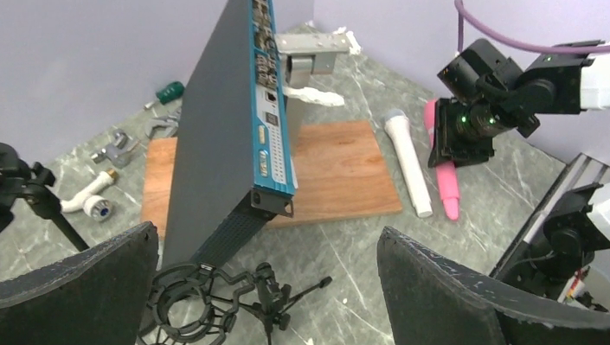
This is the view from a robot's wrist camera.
Operator: Looking at this photo, is point (483, 234) or point (138, 95) farther from where the picture was taken?
Robot: point (138, 95)
Operator: Could you estimate how far point (514, 87) is from the camera? [inches] Digits only.
Robot: 18.0
Operator: what's the real distance point (514, 87) to point (138, 95)
[inches] Digits only.
Robot: 26.2
Operator: Which is closer: point (320, 176), point (390, 273)?
Robot: point (390, 273)
